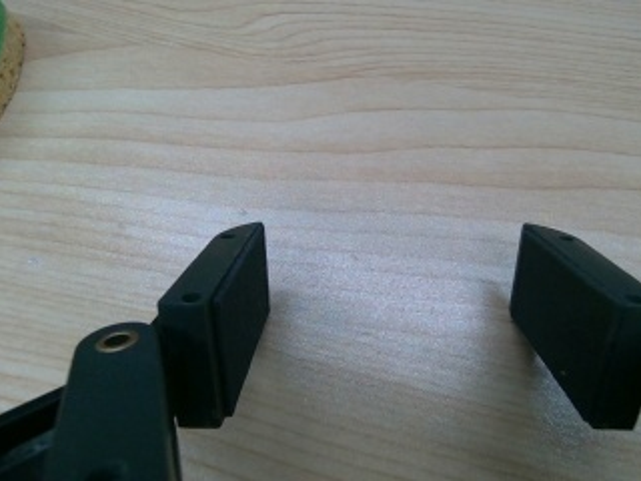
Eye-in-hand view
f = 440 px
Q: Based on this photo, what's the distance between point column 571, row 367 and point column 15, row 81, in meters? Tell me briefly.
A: About 0.184 metres.
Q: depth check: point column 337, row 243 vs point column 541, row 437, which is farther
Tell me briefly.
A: Point column 337, row 243 is deeper.
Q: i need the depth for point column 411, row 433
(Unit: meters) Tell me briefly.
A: It's roughly 0.097 metres from the lens.
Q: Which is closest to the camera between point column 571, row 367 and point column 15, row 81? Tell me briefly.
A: Point column 571, row 367 sits closer.
